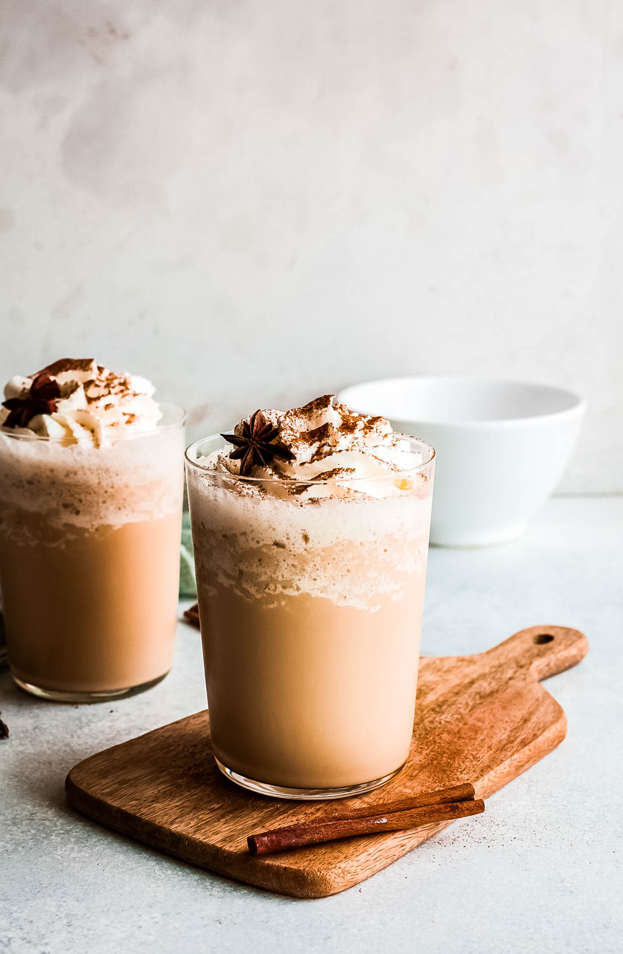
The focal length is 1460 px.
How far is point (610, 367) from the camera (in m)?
0.962
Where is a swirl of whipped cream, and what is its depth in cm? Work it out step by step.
Position in the image: (332, 453)
Edge pixels: (221, 455), (420, 457)
Apparent size = sqrt((420 - 221)^2 + (457 - 455)^2) = 199 px
Actual size: about 7.0 cm
Distance = focal length * actual size / apparent size = 1460 * 7.0 / 199 = 51.4 cm
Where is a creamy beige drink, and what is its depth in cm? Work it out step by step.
Position in the image: (310, 596)
Edge pixels: (310, 797), (313, 402)
Apparent size = sqrt((313 - 310)^2 + (797 - 402)^2) = 395 px
Actual size: about 14.2 cm
Distance = focal length * actual size / apparent size = 1460 * 14.2 / 395 = 52.5 cm
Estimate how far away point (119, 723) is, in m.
0.623
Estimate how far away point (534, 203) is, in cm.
91.9
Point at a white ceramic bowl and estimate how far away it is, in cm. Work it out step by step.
Position in the image: (480, 448)
Edge pixels: (354, 385), (554, 486)
Apparent size = sqrt((554 - 354)^2 + (486 - 385)^2) = 224 px
Actual size: about 12.9 cm
Distance = focal length * actual size / apparent size = 1460 * 12.9 / 224 = 84.1 cm
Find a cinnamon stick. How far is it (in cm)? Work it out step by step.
Position in the image: (359, 825)
Edge pixels: (247, 843), (483, 804)
Apparent size = sqrt((483 - 247)^2 + (843 - 804)^2) = 239 px
Actual size: about 8.4 cm
Distance = focal length * actual size / apparent size = 1460 * 8.4 / 239 = 51.3 cm
